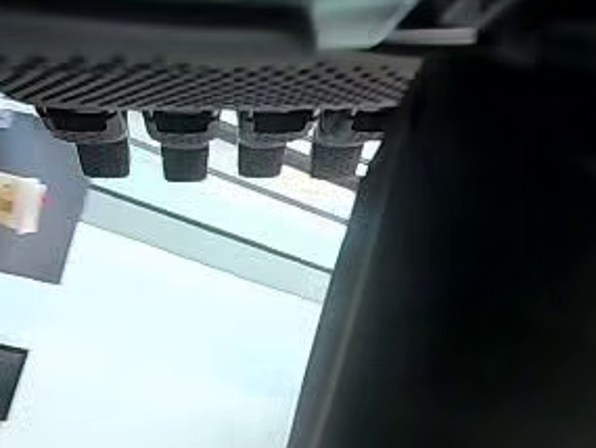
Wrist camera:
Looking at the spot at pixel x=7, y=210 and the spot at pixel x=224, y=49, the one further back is the spot at pixel x=7, y=210.
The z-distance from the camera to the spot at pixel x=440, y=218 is 5.5 centimeters.
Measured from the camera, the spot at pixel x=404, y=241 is 5.6 centimeters away.
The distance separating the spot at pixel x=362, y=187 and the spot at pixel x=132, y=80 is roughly 3.0 centimeters.
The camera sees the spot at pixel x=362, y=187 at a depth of 6.4 centimeters.
